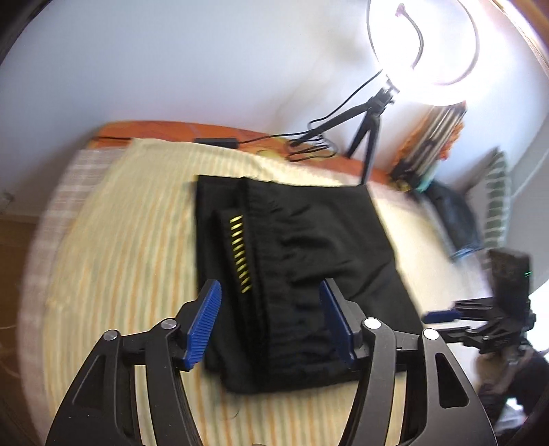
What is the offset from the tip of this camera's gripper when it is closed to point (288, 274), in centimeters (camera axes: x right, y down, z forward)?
(1.5, 0.7, 5.4)

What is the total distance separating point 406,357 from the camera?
0.06 metres

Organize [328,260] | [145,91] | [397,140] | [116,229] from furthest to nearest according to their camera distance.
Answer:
1. [397,140]
2. [145,91]
3. [328,260]
4. [116,229]

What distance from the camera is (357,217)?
0.27 m

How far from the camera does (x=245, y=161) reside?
271 millimetres

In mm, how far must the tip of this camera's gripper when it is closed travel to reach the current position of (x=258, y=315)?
41

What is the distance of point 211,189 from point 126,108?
246 mm

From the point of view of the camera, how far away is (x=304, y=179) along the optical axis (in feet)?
0.97

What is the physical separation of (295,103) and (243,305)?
1.079 ft

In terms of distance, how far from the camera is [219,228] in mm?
191

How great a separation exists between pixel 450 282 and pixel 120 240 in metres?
0.56

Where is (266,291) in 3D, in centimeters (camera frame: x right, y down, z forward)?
(-0.4, 5.2, 16.9)

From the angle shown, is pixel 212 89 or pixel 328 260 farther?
pixel 212 89

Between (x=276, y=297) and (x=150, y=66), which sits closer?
(x=276, y=297)

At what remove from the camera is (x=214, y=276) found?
0.537 ft

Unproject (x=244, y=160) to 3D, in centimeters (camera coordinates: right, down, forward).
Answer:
(-3.7, -8.9, 27.0)

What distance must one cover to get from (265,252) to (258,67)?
0.913ft

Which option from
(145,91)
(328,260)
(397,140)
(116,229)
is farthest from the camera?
(397,140)

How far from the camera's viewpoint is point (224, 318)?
14.4 cm

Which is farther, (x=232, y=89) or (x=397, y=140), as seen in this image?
(x=397, y=140)

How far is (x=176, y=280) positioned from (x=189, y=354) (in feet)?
0.34

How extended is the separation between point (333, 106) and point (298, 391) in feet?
1.37

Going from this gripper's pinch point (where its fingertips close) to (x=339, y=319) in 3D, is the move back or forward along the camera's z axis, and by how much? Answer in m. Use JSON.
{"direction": "back", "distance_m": 0.052}

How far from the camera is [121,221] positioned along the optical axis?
0.16 m

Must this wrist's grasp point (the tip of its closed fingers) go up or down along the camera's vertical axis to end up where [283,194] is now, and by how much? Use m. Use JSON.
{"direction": "up", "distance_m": 0.074}

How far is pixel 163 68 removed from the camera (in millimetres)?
220

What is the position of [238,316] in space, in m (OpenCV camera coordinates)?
(-0.025, 0.067, 0.149)
